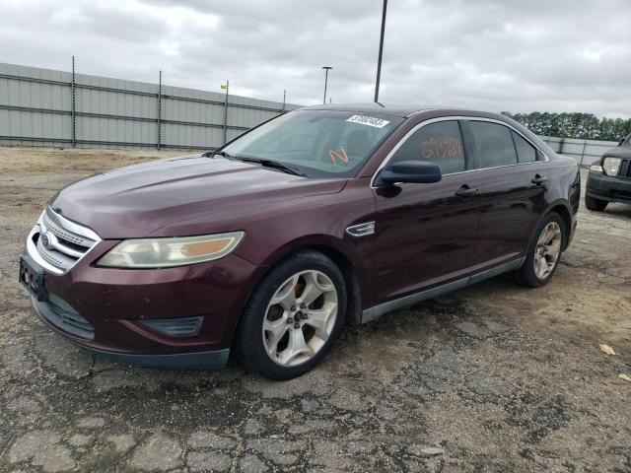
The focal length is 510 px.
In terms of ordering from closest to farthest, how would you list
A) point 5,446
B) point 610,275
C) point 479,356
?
point 5,446 → point 479,356 → point 610,275

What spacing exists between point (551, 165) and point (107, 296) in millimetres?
3973

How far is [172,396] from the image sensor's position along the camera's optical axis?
259cm

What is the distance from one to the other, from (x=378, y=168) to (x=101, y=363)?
1.95 m

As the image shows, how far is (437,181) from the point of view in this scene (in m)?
3.18

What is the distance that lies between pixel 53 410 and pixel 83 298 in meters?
0.58

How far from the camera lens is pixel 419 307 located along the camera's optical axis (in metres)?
4.02

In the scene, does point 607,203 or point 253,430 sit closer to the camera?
point 253,430

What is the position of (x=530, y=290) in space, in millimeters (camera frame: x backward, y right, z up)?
(-4660, 1967, -491)

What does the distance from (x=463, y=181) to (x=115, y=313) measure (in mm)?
2480

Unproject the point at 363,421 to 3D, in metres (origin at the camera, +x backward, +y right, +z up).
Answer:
(-2.49, 0.23, -0.90)

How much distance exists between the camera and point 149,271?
7.50 feet

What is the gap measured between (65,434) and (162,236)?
3.17ft

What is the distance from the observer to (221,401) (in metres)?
2.58

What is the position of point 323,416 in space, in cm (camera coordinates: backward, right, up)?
(-251, 4, -89)

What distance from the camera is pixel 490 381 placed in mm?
2951

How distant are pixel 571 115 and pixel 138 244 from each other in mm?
51929

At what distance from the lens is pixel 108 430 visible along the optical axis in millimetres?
2303

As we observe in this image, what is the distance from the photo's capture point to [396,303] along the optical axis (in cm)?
327

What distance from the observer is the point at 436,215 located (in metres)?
3.38

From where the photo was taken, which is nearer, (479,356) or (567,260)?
(479,356)

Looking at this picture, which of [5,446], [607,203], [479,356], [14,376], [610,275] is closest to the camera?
[5,446]

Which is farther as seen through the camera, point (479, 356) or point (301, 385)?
point (479, 356)
